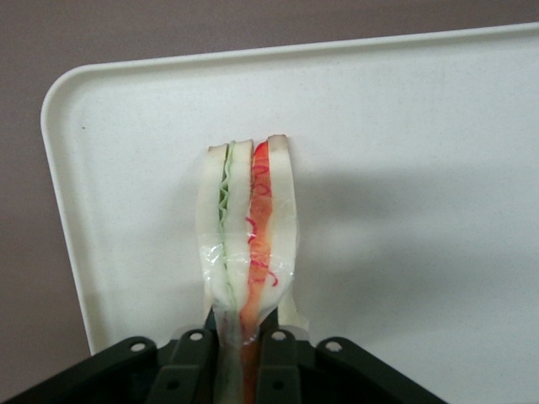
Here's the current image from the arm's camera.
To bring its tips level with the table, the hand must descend 0.050 meters.
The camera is 0.200 meters above the table.
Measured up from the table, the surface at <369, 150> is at 0.000 meters.
